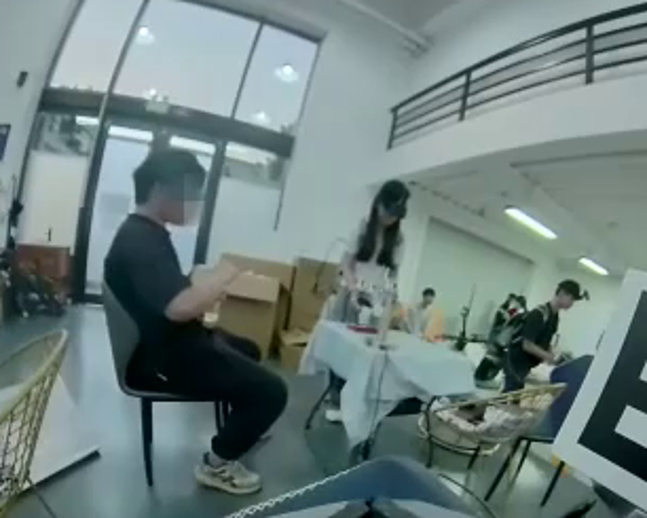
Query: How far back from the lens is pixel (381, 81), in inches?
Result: 183.2 inches
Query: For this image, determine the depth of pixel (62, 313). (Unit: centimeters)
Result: 311.1 centimeters
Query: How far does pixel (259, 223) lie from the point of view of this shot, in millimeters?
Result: 4340 millimeters
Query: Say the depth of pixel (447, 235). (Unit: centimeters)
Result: 504.8 centimeters
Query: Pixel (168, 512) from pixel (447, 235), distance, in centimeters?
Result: 508.2 centimeters
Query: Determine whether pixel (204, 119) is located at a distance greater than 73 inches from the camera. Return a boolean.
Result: true
